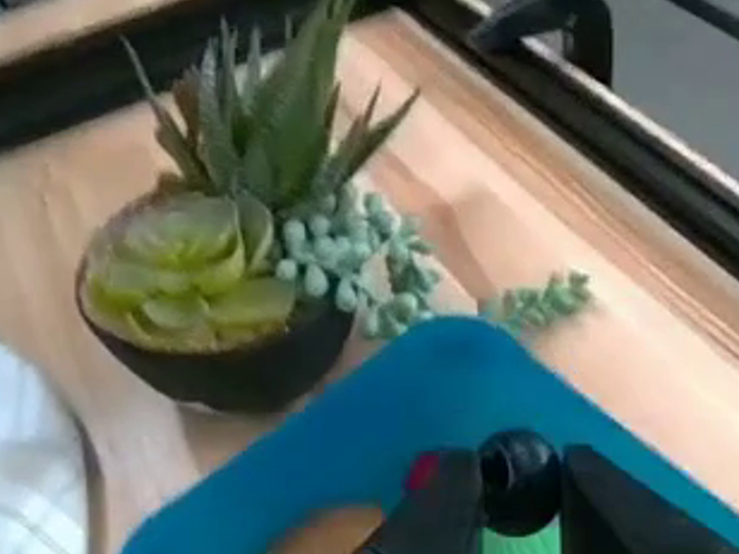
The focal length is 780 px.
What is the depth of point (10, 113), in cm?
44.6
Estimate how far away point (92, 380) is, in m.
0.326
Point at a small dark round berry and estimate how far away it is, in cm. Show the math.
Location: (514, 471)
Edges: (521, 430), (521, 536)
Apparent span = 536 - 430 = 106 px
Actual span: about 1.5 cm
Distance = focal length * actual span / apparent span = 780 * 1.5 / 106 = 11.0 cm
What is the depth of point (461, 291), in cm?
33.6
